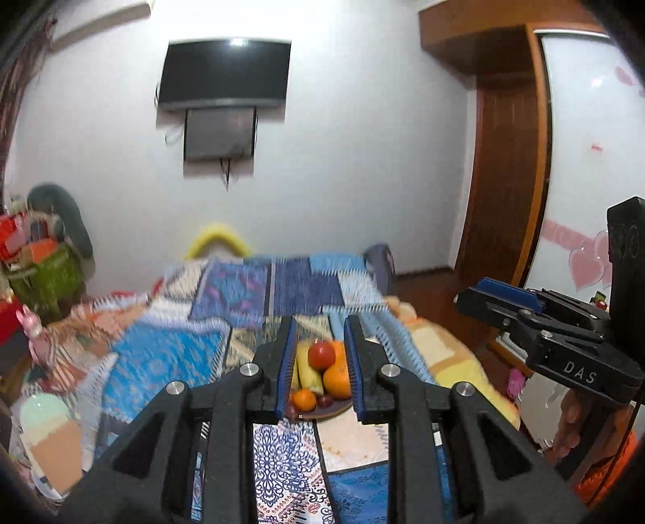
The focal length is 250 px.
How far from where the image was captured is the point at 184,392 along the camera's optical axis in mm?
61

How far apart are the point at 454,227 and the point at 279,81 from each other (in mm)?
1973

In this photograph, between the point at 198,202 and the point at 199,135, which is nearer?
the point at 199,135

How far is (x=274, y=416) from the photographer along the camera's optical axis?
6.6 cm

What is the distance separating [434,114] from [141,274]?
243.4 centimetres

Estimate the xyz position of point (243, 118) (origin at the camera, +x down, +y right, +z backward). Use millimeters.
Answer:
(-757, -428, -1126)

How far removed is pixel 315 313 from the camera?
2.073 feet

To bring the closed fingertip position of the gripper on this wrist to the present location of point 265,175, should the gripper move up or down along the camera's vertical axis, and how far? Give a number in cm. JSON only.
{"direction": "up", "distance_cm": 52.6}

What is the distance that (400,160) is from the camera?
5.437 feet

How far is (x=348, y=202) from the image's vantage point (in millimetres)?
1635

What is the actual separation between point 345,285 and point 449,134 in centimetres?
183.7

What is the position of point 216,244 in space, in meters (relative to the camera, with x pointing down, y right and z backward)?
(-0.092, -0.639, -1.386)

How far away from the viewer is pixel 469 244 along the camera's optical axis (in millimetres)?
2036

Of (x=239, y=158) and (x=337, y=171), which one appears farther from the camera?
(x=337, y=171)

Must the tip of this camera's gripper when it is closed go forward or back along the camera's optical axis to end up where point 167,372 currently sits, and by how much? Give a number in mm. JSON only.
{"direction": "forward", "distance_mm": 217}

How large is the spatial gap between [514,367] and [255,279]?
146.0 cm

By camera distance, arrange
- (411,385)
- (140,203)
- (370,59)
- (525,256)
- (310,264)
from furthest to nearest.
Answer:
(370,59), (140,203), (525,256), (310,264), (411,385)

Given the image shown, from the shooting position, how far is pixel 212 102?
102.7cm

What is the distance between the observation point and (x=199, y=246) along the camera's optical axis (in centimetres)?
134.5

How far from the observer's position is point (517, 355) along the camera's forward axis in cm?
102.3

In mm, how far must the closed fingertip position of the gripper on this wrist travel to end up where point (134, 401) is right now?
399

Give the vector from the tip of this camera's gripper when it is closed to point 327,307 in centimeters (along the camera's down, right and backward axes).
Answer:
(9.3, 1.3, -52.8)

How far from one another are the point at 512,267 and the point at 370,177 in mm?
1373

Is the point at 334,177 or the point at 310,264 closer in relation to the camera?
the point at 310,264

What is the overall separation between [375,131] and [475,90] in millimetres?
1293

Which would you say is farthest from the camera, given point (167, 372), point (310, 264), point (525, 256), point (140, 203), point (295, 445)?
point (140, 203)

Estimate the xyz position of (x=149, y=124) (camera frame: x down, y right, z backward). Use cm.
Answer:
(-75.8, -97.5, -97.9)
